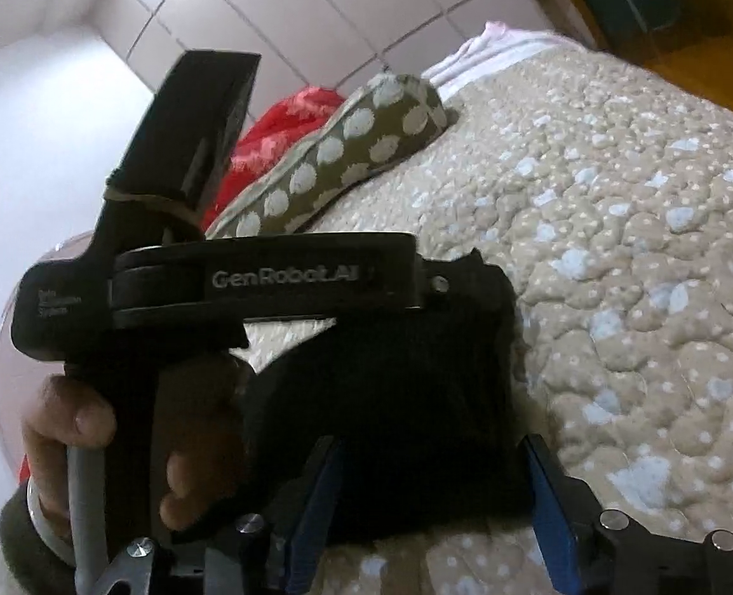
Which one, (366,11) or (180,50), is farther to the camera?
(180,50)

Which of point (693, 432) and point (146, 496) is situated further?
point (146, 496)

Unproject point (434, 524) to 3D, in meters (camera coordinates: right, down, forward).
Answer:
(0.021, 0.074, 0.112)

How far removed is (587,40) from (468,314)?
109.83 inches

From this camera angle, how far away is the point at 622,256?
0.128 meters

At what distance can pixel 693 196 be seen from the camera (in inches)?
4.59

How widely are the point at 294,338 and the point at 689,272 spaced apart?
25.7 cm

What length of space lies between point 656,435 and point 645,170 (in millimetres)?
133

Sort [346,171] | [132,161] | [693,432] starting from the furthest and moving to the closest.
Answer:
[346,171] > [132,161] > [693,432]

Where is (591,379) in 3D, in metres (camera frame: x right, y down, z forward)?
(0.071, 0.025, 0.108)

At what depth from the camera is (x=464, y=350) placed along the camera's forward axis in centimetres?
13.2

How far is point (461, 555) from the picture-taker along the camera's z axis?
0.098m

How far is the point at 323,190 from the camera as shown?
490 mm

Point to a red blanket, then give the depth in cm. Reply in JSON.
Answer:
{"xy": [274, 125], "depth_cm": 124.2}

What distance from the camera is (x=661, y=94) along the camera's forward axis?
18.8 centimetres

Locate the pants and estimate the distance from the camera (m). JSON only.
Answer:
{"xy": [420, 404], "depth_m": 0.124}

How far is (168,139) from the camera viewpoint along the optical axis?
106mm

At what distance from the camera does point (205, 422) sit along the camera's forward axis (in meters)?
0.123

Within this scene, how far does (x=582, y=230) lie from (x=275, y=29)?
91.54 inches
